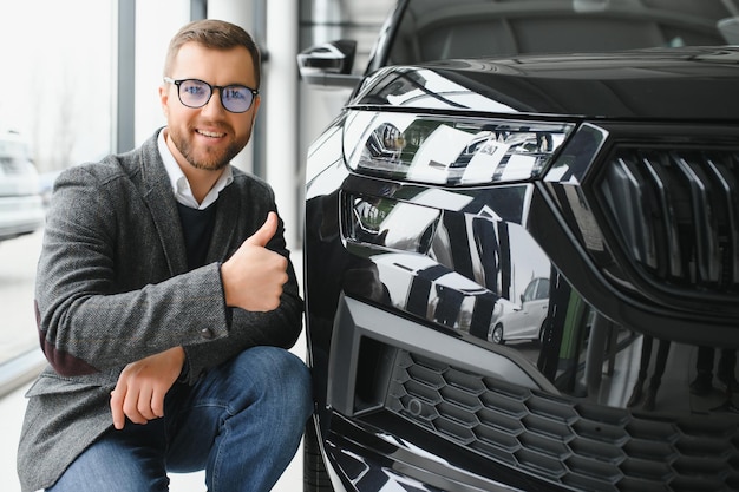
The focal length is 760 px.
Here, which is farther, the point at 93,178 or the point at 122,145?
the point at 122,145

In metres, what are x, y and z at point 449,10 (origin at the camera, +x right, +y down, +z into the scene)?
(0.21, -0.63, 2.04)

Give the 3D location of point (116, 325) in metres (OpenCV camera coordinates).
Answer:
(-0.38, 0.12, 1.14)

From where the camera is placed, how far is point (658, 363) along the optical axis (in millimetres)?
889

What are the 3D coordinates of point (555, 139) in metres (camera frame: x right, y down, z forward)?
(0.24, -0.14, 0.97)

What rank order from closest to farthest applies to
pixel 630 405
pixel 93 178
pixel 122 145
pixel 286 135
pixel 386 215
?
pixel 630 405 < pixel 386 215 < pixel 93 178 < pixel 122 145 < pixel 286 135

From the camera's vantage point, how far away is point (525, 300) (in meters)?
0.94

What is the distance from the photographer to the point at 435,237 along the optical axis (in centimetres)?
101

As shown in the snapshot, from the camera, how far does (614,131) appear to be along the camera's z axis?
937 millimetres

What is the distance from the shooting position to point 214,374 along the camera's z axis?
4.54 feet

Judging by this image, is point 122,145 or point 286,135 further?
point 286,135

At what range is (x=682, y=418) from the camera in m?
0.91

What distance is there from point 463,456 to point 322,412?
26cm

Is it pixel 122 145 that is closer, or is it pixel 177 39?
pixel 177 39

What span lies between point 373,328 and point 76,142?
2.52 m

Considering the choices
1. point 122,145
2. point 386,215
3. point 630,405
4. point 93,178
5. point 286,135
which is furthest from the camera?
point 286,135

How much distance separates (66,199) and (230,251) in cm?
31

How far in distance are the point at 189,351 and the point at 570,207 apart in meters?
0.70

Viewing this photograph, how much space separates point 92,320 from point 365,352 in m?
0.41

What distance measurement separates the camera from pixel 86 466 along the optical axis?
1.20m

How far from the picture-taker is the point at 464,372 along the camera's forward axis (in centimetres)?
105

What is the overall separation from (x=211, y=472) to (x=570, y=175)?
0.79 meters

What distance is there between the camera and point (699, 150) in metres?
0.91
